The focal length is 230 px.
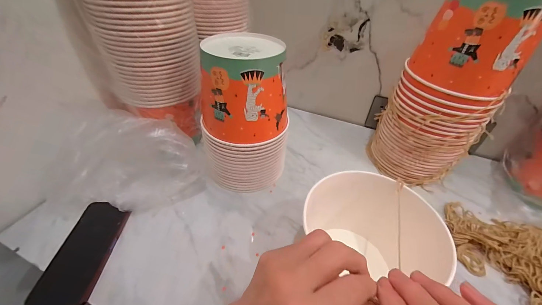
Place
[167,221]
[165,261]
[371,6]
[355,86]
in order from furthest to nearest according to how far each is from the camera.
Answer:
[355,86] → [371,6] → [167,221] → [165,261]

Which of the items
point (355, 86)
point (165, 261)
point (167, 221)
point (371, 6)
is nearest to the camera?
point (165, 261)

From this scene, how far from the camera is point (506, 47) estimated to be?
31.8 cm

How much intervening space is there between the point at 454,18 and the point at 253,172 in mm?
388

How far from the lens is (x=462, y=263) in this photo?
0.365m

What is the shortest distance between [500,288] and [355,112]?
17.01 inches

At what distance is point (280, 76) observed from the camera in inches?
13.70

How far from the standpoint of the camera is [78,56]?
40.7cm

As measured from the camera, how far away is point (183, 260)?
1.177 feet

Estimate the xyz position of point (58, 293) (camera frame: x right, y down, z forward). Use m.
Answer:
(-0.310, 0.206, 0.340)

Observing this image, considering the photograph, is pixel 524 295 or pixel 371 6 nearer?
pixel 524 295

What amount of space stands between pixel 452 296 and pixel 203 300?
0.293 m

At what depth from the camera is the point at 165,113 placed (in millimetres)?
457

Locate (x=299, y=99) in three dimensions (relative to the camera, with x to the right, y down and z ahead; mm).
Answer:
(81, -147, 648)

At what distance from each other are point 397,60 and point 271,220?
447mm

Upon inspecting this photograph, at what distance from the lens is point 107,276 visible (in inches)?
13.38

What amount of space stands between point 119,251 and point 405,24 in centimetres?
67.6

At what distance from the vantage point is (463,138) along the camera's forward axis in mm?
406

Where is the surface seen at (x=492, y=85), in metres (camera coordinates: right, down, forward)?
(0.334, -0.101, 0.350)

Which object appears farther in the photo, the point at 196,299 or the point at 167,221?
the point at 167,221

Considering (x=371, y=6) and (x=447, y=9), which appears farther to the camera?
(x=371, y=6)

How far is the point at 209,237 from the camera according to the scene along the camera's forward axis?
0.387 meters

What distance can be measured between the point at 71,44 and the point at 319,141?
0.518 meters
